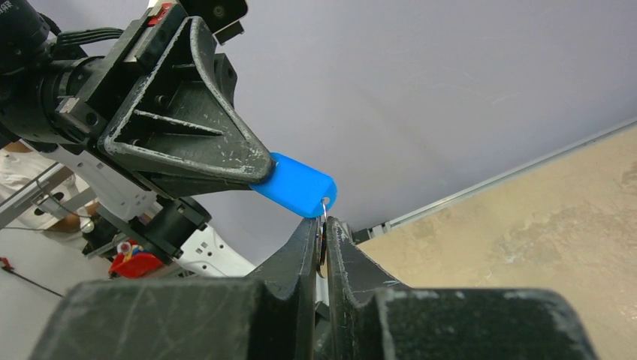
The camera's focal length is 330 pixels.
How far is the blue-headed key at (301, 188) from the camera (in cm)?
15.5
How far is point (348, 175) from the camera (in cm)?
68.7
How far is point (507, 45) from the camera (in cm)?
55.3
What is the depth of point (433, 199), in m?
0.734
